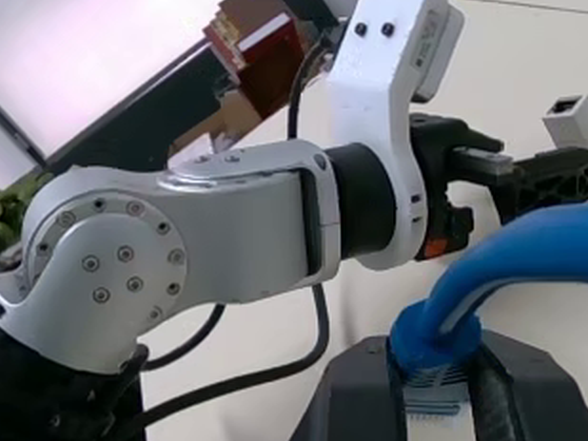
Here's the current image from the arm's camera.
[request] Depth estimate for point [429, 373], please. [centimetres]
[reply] 8.8 cm
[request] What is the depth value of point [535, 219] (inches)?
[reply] 2.5 in
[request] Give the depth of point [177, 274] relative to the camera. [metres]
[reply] 0.265 m
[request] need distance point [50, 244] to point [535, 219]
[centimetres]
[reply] 21.1 cm
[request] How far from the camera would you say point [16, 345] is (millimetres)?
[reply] 263 mm
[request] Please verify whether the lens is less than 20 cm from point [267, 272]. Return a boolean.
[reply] False
